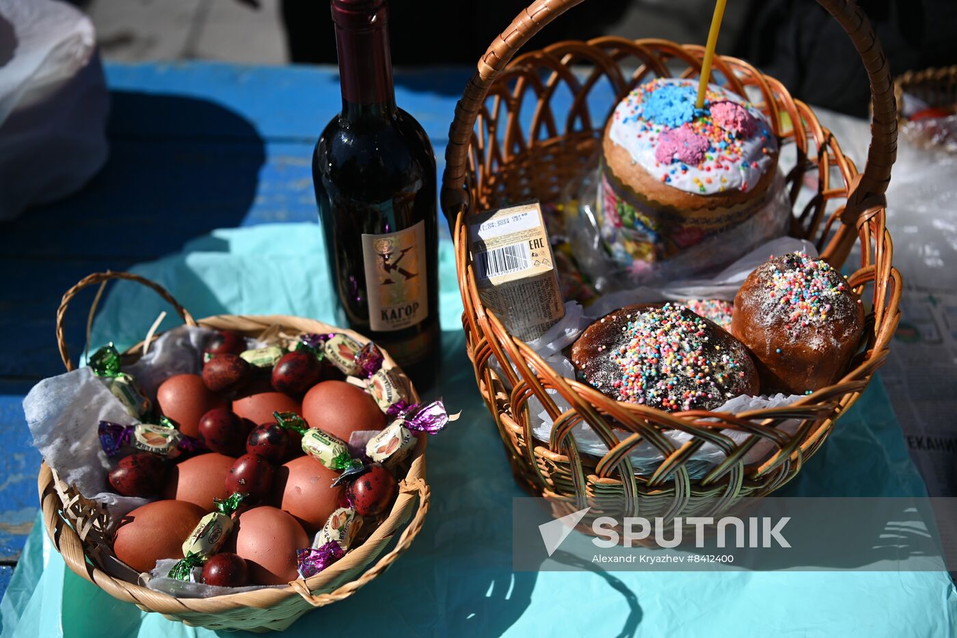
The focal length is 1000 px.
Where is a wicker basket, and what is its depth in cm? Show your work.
Location: (248, 606)
Endpoints: (41, 468), (394, 558)
Span in pixels = sqrt((394 - 41)**2 + (558 - 468)**2) = 364 px
Real span ~ 19.5 cm
Distance from the camera = focal length * real span / span in pixels = 1000 * 19.5 / 364 = 53.6 cm
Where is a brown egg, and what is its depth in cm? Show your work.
Location: (155, 533)
Endpoints: (117, 556), (200, 507)
Span in pixels = sqrt((200 - 117)**2 + (556 - 507)**2) = 96 px
Real span ~ 5.4 cm
Distance from the camera = focal length * real span / span in pixels = 1000 * 5.4 / 96 = 56.2 cm
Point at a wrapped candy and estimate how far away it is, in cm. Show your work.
Location: (146, 439)
Endpoints: (98, 434), (205, 446)
Span in pixels = sqrt((205 - 98)**2 + (446 - 434)**2) = 108 px
Real span ~ 6.4 cm
Distance from the camera = focal length * real span / span in pixels = 1000 * 6.4 / 108 = 59.3 cm
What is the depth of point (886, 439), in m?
0.68
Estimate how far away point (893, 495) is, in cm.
64.4
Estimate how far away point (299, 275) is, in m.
0.79
